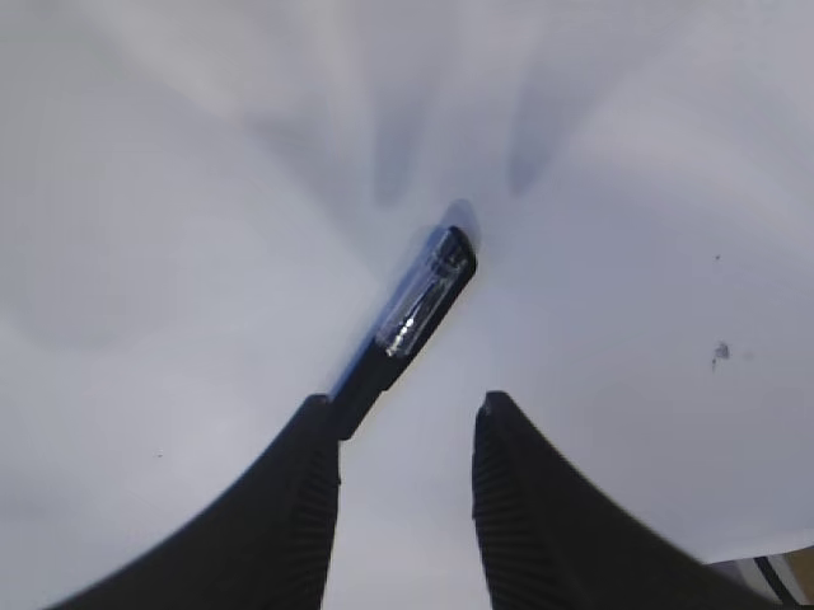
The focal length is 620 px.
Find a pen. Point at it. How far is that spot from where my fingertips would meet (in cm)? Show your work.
Where the fingertips would meet: at (403, 411), depth ≈ 12.1 cm
Pen: at (445, 267), depth ≈ 15.9 cm
Ahead = object depth - fingertip depth = 15.9 - 12.1 = 3.8 cm
Right of the fingertips ≈ 1.0 cm
Down from the fingertips ≈ -2.9 cm
Total distance = √(ahead² + right² + down²) = √(3.8² + 1.0² + (-2.9)²) = 4.9 cm
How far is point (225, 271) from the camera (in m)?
0.161
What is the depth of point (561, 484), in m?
0.084
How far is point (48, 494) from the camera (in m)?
0.185
